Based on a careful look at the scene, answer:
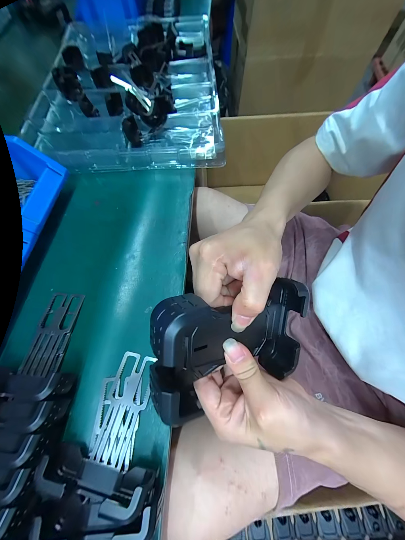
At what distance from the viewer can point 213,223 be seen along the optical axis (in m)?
0.372

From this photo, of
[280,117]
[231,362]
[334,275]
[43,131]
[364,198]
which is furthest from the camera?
[280,117]

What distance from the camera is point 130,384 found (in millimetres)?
213

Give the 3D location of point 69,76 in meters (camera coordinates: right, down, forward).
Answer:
(-0.289, -0.420, 0.419)

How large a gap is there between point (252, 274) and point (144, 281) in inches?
6.47

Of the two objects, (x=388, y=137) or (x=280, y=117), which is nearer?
(x=388, y=137)

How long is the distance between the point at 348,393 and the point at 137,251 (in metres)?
0.379

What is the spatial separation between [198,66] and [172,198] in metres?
0.373

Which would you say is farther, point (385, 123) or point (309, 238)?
point (309, 238)

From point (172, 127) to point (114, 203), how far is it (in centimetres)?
19.9

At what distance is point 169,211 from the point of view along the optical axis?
0.311m

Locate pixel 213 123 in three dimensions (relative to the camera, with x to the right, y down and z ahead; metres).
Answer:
(0.021, -0.285, 0.374)

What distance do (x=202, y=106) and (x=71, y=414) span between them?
57.0 centimetres

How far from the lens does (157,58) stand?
452mm

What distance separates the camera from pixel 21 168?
0.299 metres

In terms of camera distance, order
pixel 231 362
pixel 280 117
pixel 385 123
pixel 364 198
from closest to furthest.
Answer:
pixel 231 362 < pixel 385 123 < pixel 364 198 < pixel 280 117

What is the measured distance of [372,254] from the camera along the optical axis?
0.263m

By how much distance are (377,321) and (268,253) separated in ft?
0.717

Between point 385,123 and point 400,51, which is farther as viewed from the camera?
point 400,51

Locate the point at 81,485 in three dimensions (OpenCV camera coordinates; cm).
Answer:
(-10.7, 19.1, 17.1)

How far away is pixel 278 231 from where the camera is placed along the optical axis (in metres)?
0.187

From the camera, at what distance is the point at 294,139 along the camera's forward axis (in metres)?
0.779

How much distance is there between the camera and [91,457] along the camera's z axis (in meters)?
0.184
